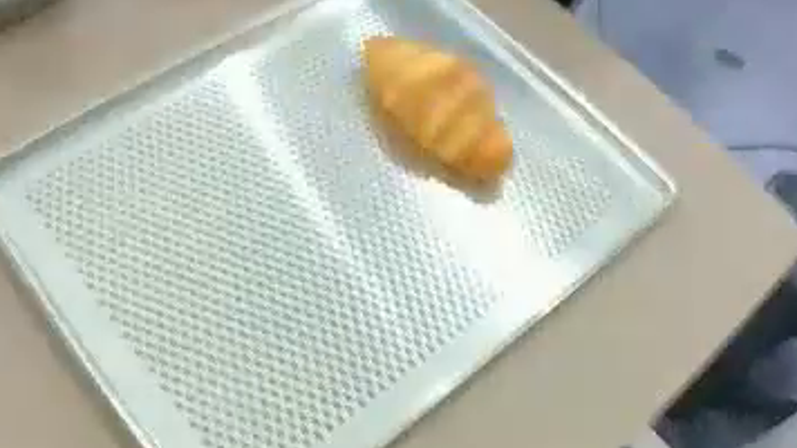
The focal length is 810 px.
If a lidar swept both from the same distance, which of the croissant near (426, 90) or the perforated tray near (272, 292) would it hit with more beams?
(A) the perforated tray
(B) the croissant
(A)
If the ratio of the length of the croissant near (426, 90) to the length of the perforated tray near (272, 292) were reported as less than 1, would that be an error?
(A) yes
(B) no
(B)
